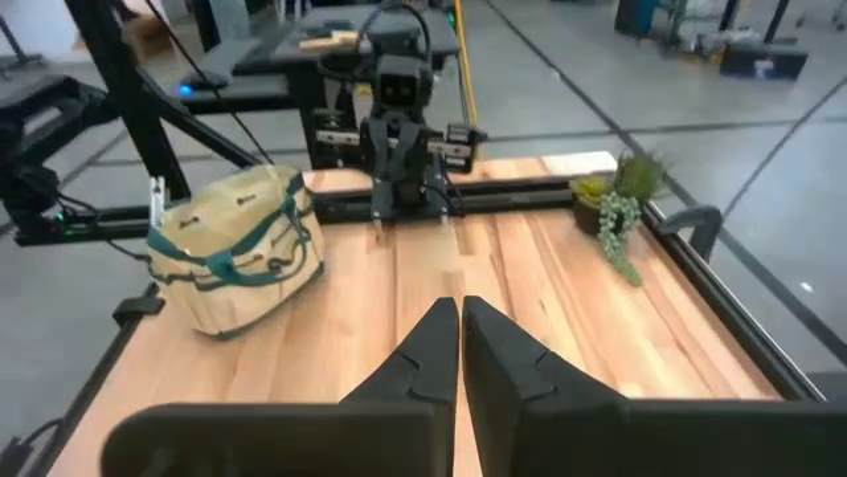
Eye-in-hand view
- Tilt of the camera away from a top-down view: 52 degrees
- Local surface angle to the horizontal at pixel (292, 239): 65 degrees
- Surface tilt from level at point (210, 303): 84 degrees
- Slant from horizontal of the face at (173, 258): 75 degrees
